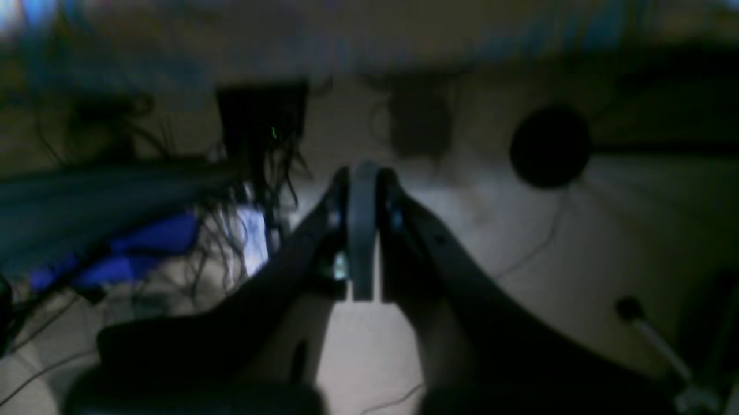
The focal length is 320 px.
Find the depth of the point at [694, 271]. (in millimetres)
Approximately 674 mm
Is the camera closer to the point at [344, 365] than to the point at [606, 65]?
No
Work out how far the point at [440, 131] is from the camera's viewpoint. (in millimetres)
Approximately 566 mm
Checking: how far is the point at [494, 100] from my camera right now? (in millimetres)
Approximately 561 mm
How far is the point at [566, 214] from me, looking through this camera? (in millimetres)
Approximately 618 mm
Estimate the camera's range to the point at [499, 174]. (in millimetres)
Approximately 590 mm
